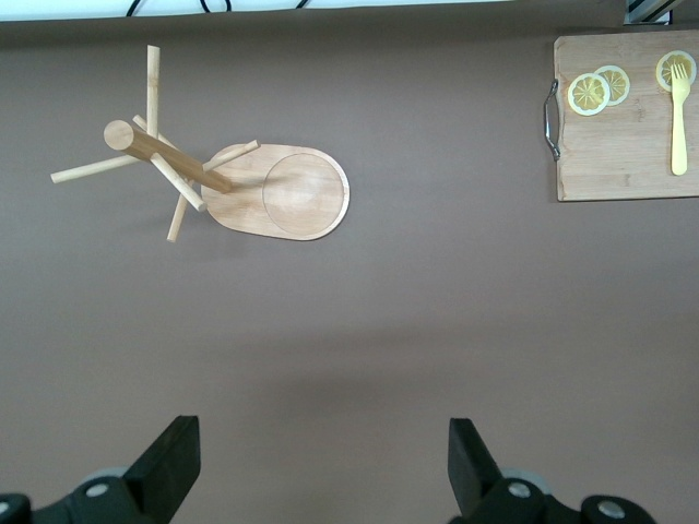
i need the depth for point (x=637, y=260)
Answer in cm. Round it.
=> That's 64 cm.
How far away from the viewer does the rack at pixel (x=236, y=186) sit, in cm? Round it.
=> The camera is 62 cm from the rack at pixel (x=236, y=186).
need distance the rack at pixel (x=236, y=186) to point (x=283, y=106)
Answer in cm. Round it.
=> 14 cm
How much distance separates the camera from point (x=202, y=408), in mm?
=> Roughly 648 mm from the viewpoint.
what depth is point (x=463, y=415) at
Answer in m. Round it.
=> Point (x=463, y=415) sits about 0.65 m away.
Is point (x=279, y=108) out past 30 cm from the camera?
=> yes
